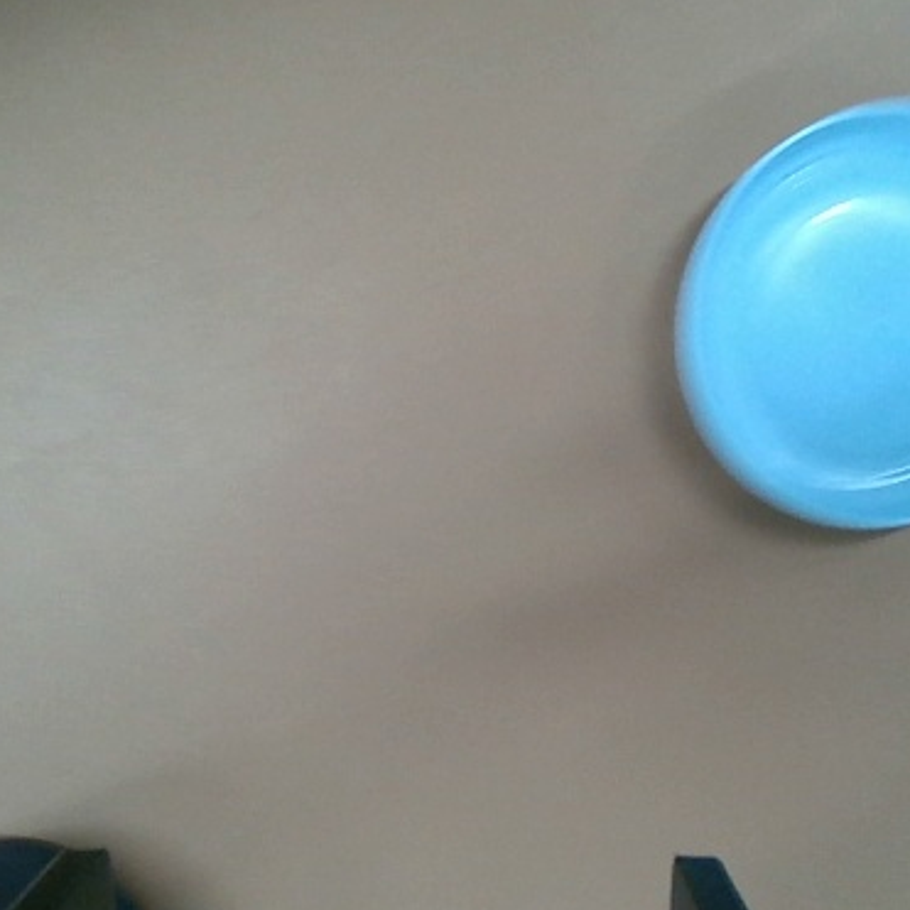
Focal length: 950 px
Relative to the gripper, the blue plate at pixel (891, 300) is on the right.
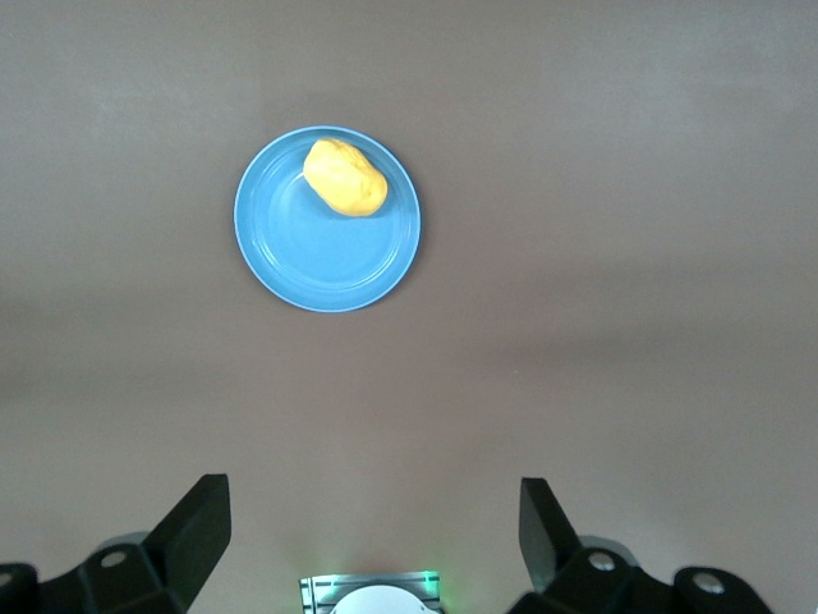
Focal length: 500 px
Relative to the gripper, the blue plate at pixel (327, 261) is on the left.
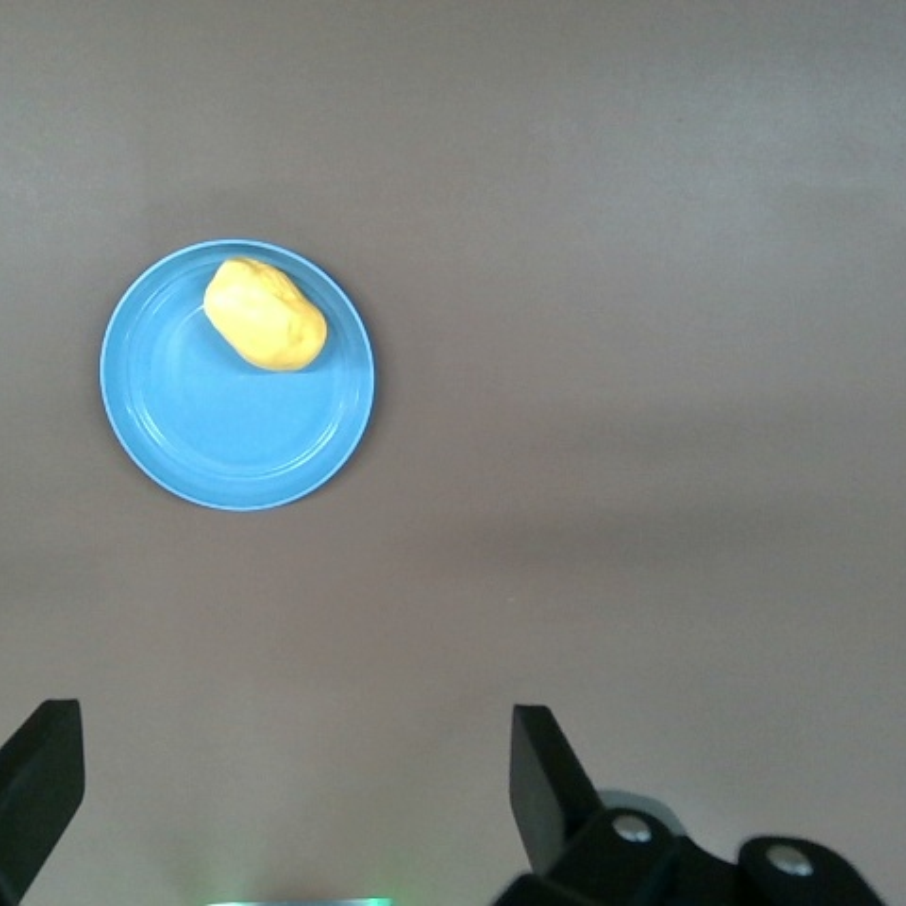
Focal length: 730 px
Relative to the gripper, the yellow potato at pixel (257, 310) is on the left.
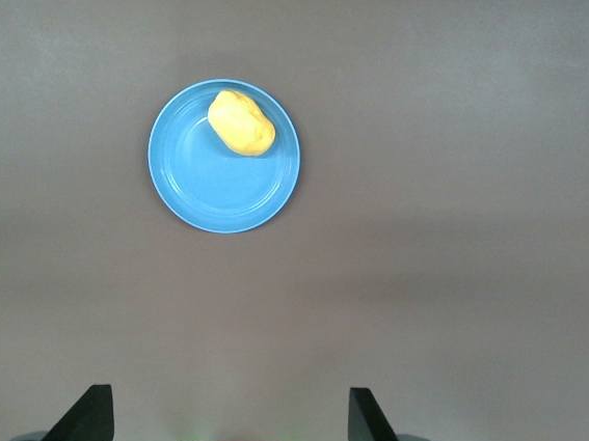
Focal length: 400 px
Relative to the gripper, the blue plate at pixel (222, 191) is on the left.
